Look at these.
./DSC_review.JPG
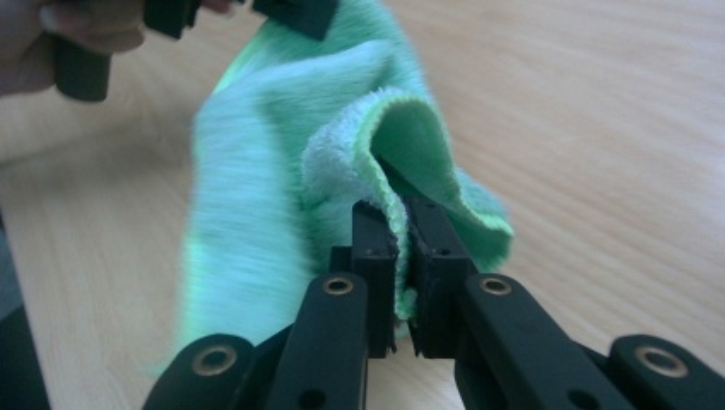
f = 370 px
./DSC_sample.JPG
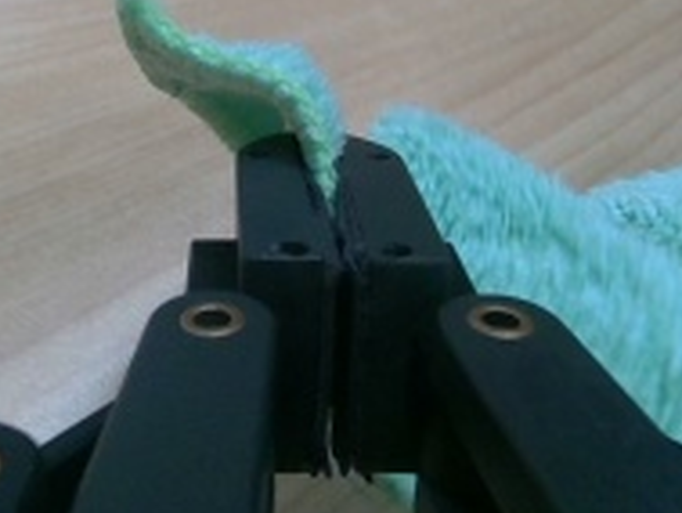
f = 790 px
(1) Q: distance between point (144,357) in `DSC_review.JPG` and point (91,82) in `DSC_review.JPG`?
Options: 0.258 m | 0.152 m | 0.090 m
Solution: 0.152 m
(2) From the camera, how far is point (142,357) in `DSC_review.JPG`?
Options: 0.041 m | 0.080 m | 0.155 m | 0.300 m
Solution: 0.155 m
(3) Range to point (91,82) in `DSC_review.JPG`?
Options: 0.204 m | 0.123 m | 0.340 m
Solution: 0.204 m
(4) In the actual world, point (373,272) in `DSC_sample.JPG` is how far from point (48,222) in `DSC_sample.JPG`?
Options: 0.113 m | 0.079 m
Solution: 0.113 m
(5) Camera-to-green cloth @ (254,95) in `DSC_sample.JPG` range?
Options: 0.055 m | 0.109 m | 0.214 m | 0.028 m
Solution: 0.109 m
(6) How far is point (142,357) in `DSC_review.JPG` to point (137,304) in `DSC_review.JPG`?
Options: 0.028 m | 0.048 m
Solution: 0.028 m
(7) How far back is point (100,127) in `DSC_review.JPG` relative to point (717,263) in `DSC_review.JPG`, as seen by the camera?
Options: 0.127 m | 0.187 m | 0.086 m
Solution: 0.127 m
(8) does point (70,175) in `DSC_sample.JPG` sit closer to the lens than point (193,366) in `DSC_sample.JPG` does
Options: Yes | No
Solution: No
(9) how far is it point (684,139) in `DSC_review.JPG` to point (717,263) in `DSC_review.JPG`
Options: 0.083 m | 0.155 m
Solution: 0.083 m
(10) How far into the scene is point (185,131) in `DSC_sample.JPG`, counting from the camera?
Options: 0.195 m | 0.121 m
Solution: 0.195 m
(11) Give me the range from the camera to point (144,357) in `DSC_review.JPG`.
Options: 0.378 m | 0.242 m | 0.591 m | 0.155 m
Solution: 0.155 m
